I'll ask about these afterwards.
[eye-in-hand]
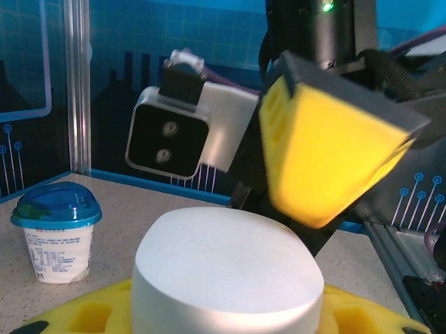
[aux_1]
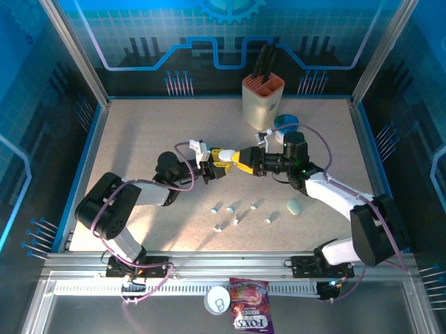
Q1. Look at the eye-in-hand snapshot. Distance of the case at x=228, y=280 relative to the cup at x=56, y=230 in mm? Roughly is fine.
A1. About 350 millimetres.

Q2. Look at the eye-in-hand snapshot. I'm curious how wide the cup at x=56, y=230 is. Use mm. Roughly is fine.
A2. About 93 millimetres.

